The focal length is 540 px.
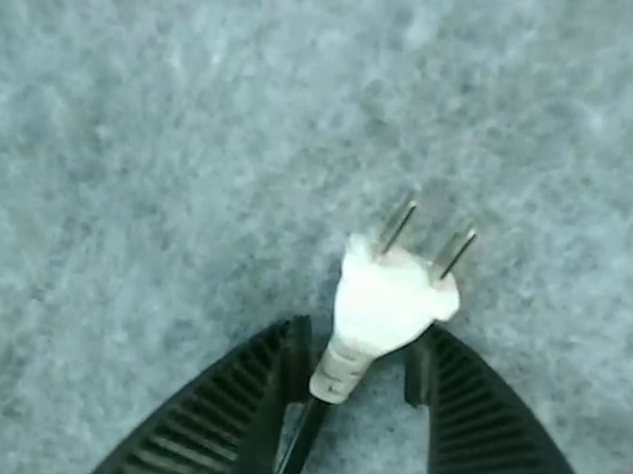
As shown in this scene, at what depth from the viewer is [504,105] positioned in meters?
0.105

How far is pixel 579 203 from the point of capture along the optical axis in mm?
106

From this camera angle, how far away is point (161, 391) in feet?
0.490

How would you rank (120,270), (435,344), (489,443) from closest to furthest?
1. (489,443)
2. (435,344)
3. (120,270)

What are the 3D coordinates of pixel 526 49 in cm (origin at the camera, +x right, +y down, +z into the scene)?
(4.0, -3.6, 10.1)

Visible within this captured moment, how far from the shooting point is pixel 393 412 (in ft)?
0.442

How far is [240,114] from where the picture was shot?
0.119 m

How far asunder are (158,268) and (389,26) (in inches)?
3.13

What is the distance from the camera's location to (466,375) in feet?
0.335

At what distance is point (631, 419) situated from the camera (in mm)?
117

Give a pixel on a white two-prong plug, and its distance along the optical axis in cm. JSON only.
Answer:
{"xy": [383, 295], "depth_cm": 11.2}

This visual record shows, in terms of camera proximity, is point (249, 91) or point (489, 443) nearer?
point (489, 443)

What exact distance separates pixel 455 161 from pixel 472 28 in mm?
26

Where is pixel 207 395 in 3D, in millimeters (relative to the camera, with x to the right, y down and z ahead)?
(-20, 29, 99)

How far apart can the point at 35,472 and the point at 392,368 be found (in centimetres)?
11.9

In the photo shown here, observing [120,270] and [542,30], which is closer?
[542,30]

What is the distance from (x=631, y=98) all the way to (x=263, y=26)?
74 mm

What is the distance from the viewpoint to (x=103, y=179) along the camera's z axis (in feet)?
0.437
